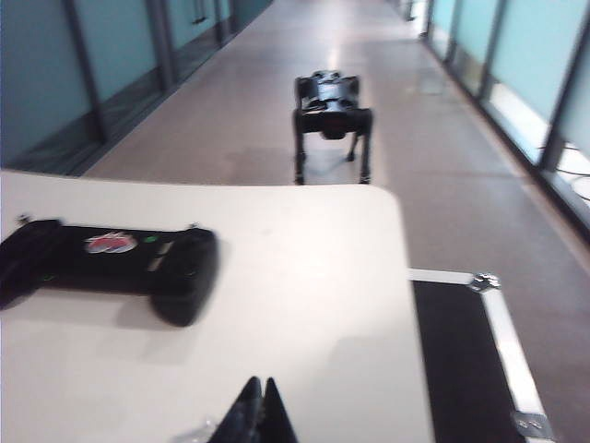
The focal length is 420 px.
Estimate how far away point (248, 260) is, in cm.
44.6
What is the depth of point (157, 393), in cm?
31.8
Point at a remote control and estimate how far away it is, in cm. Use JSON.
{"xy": [121, 259], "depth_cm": 40.6}
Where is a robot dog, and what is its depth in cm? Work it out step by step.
Location: (331, 114)
Edge pixels: (293, 127), (371, 127)
Apparent size = 371 − 293 = 78 px
Real size ≈ 29.6 cm
Distance = focal length × real size ÷ apparent size = 420 × 29.6 ÷ 78 = 159.4 cm
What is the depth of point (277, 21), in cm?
532.6
